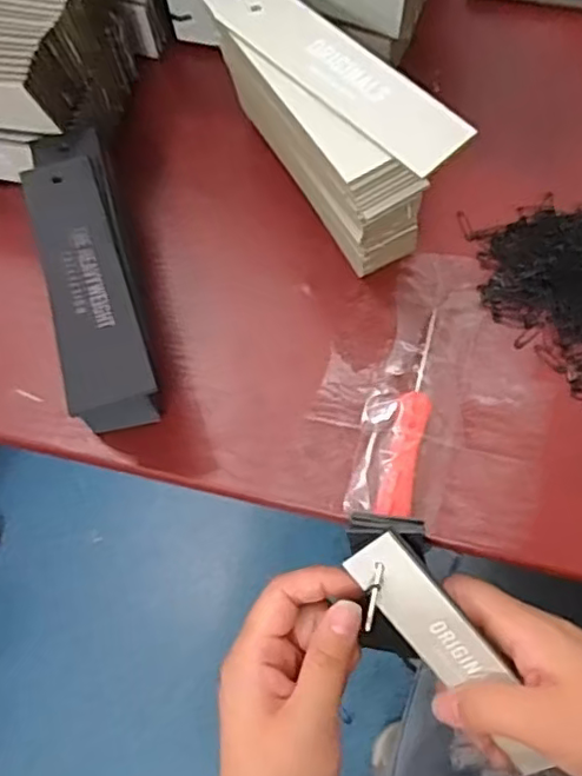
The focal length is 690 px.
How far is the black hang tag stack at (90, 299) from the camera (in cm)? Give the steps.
Edge pixels: (59, 137), (121, 429)
Actual span ~ 13.8 cm
Span in pixels = sqrt((121 - 59)**2 + (429 - 137)**2) = 299 px
Depth = focal length * actual span / span in pixels = 690 * 13.8 / 299 = 31.8 cm
